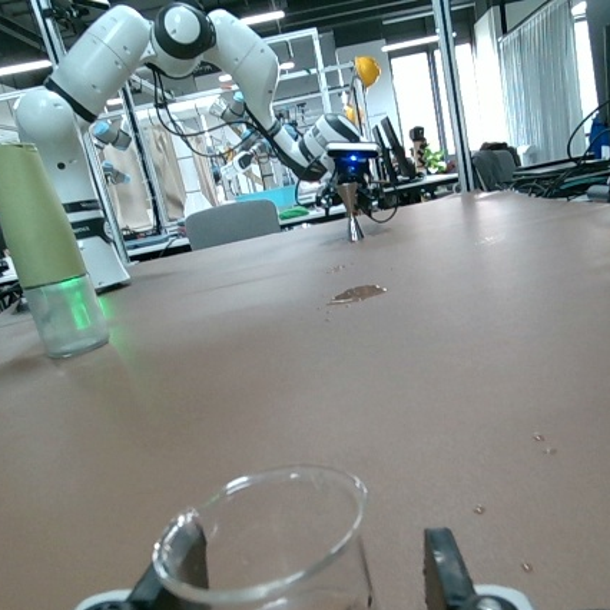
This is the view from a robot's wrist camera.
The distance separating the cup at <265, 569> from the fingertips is 2 cm.
